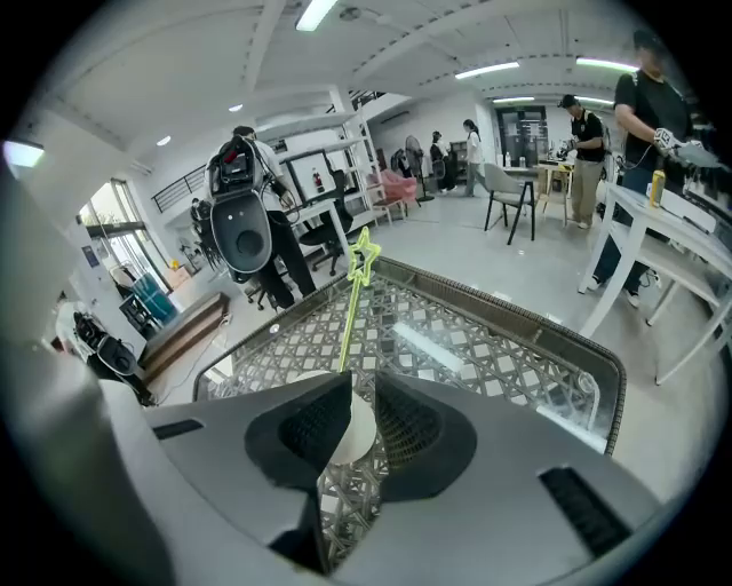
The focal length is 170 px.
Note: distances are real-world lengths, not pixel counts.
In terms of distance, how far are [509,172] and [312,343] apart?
2.720 m

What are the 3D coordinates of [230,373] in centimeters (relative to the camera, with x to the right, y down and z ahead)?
(-30.9, 18.9, 30.8)

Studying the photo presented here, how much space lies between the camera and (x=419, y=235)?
2041 mm

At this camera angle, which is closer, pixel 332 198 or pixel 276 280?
pixel 276 280

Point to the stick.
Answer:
(349, 308)

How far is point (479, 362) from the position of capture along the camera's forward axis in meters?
0.211

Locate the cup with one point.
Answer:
(361, 429)

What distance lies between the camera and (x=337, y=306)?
0.399 metres

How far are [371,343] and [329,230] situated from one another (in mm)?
1667

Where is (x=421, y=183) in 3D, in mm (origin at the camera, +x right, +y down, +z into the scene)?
(1204, -2357, 3391)

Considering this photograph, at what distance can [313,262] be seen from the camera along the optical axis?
86.23 inches

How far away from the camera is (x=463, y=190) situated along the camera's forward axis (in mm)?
3396

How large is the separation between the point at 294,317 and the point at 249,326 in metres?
1.517

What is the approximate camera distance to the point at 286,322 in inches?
15.51

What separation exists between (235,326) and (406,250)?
2047 mm

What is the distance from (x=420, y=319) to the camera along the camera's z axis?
30.6 centimetres

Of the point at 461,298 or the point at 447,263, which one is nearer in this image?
the point at 461,298

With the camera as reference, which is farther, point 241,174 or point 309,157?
point 309,157

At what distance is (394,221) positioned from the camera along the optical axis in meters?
2.670

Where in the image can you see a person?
[291, 254]
